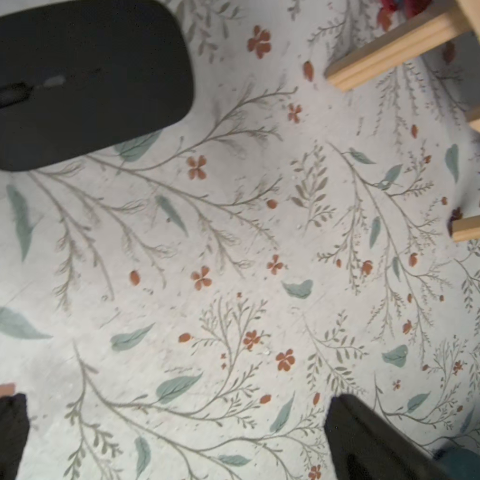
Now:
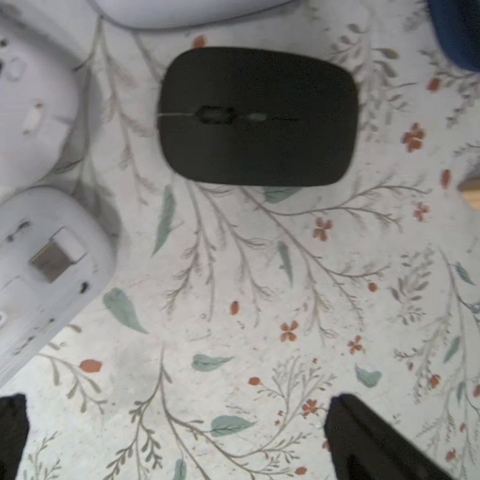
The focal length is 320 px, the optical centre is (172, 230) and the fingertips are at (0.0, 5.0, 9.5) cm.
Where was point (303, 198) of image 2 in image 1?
[165, 144]
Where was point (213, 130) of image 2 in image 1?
[13, 112]
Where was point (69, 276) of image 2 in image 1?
out of view
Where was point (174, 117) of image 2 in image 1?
out of view
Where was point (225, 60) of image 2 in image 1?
out of view
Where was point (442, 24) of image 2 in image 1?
out of view
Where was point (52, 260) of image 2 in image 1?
out of view
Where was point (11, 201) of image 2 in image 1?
out of view
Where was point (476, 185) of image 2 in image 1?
[338, 66]
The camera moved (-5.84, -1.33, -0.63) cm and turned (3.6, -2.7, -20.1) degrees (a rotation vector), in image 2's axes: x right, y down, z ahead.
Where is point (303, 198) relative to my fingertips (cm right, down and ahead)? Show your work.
Match in image 1: (165, 144)
Lens distortion: small
Corrected for the turn = (165, 144) rotated by (-3.6, 2.7, 20.1) degrees = (206, 170)
Disparity in x = 206 - 303 = -97 px
Pixels from centre = 206 - 172 = 34 px
Depth = (focal length × move right - pixels from centre × move ahead) / disparity = (320 × (-5.84) - 34 × (-0.63)) / (-97) = (-1868.8 - (-21.42)) / (-97) = -1847.38 / (-97) = 19.0 cm
Right of the camera ≈ 7.8 cm
Down from the camera ≈ -1.7 cm
Offset = (right, down, depth) - fingertips = (7.8, -1.7, 19.0) - (0.0, 5.0, 9.5) = (7.8, -6.7, 9.5) cm
If I closed now, would that point be between the fingertips? no
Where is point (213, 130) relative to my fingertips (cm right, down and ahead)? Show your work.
Match in image 1: (13, 112)
Lens distortion: small
Corrected for the turn = (13, 112) rotated by (-3.6, 2.7, 20.1) degrees = (79, 93)
Disparity in x = 79 - 213 = -134 px
Pixels from centre = 79 - 172 = -93 px
Depth = (focal length × move right - pixels from centre × move ahead) / disparity = (320 × (-5.84) - (-93) × (-0.63)) / (-134) = (-1868.8 - 58.59) / (-134) = -1927.39 / (-134) = 14.4 cm
Right of the camera ≈ 1.9 cm
Down from the camera ≈ -4.2 cm
Offset = (right, down, depth) - fingertips = (1.9, -4.2, 14.4) - (0.0, 5.0, 9.5) = (1.9, -9.2, 4.9) cm
If I closed now, would that point be between the fingertips? no
